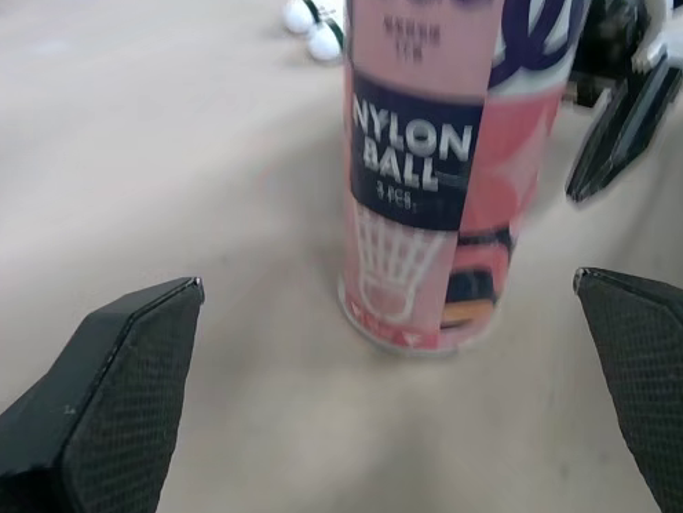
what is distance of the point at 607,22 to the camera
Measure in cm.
22.1 cm
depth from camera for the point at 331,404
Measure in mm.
170 mm
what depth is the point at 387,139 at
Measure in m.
0.137 m
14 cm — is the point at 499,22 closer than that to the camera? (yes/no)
Yes
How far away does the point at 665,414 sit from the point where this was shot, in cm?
7.4 cm
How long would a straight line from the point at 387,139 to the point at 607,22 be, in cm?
14.9 cm
